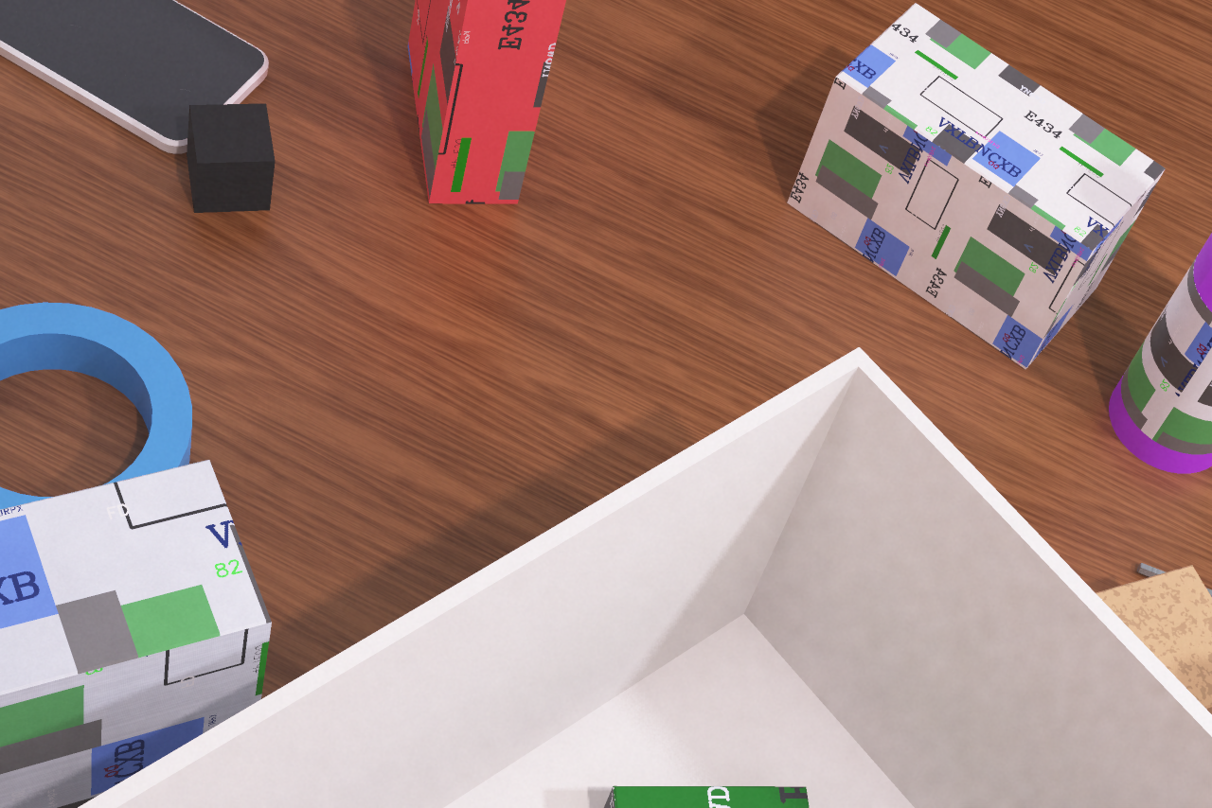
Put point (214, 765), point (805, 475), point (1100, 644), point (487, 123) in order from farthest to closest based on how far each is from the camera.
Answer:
point (487, 123)
point (805, 475)
point (1100, 644)
point (214, 765)

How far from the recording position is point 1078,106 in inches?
44.11

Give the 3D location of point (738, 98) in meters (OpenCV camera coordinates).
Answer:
(0.062, -0.142, 1.081)

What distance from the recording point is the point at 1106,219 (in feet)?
3.153

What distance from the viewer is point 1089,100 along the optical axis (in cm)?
112.4

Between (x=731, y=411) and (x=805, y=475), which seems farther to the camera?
(x=731, y=411)

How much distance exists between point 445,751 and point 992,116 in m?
0.376

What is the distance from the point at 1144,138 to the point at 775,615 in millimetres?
360

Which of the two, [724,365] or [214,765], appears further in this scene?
[724,365]

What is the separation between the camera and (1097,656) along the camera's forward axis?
2.455 feet

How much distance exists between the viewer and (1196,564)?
3.194ft

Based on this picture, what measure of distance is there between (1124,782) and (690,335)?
0.306 meters

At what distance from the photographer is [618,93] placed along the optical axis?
3.507 feet

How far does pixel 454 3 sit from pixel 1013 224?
0.250m

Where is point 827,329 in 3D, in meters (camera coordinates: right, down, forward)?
(0.096, -0.032, 1.010)

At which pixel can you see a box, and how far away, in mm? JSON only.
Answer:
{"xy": [971, 184], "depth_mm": 970}

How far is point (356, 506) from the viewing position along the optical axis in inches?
35.96

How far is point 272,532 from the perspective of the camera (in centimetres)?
89.9
